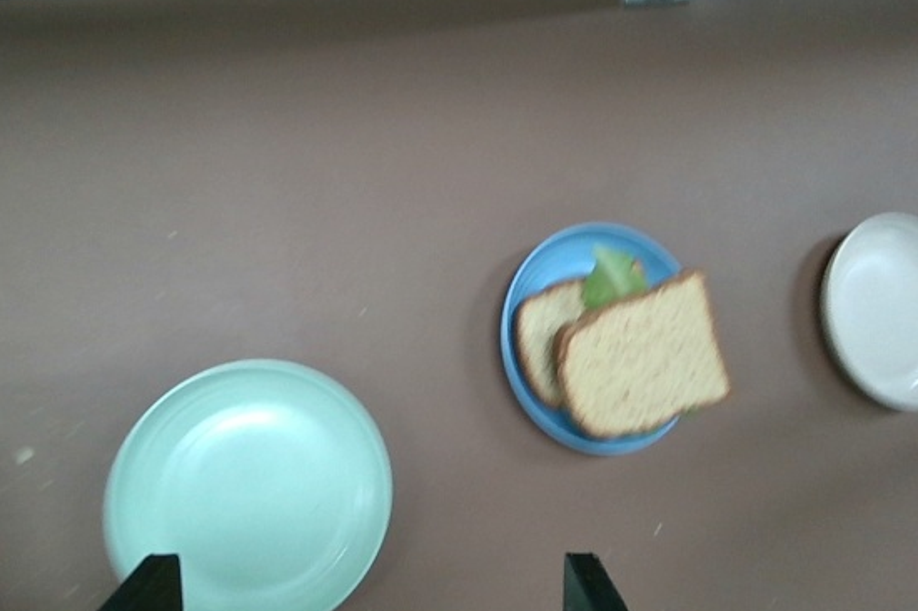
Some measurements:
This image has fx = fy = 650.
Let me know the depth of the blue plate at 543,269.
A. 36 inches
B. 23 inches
B
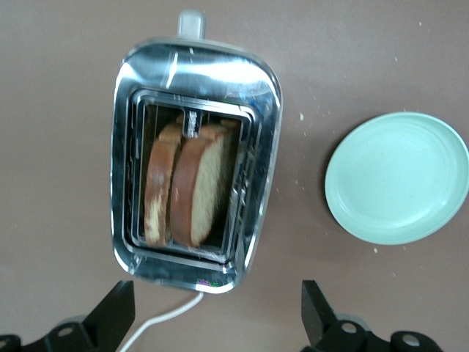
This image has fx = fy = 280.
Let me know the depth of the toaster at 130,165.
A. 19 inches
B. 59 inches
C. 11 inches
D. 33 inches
C
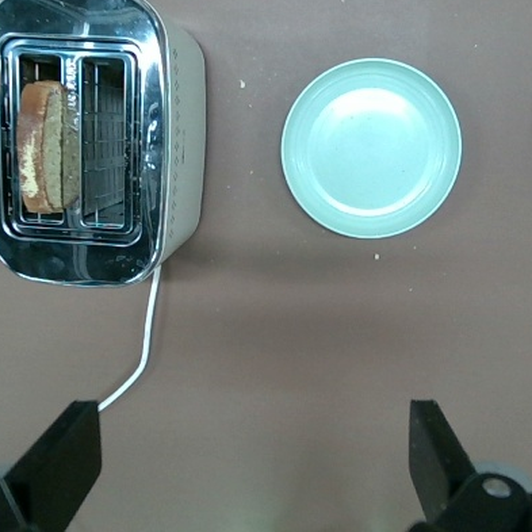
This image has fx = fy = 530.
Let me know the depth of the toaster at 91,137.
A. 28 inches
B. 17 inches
B
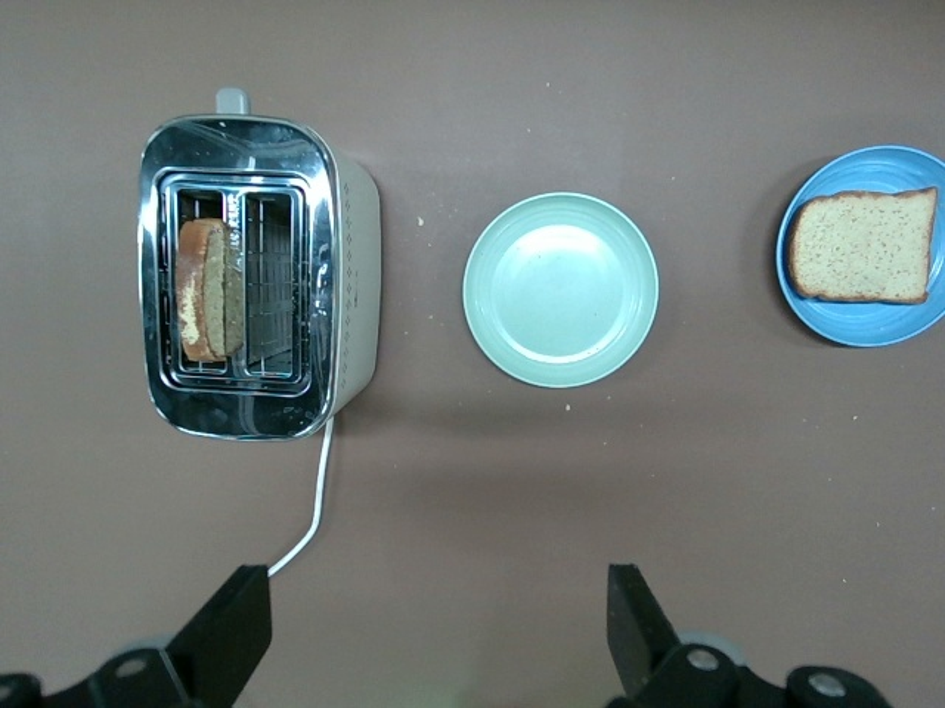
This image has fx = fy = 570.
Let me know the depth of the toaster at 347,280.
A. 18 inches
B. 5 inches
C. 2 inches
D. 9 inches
A
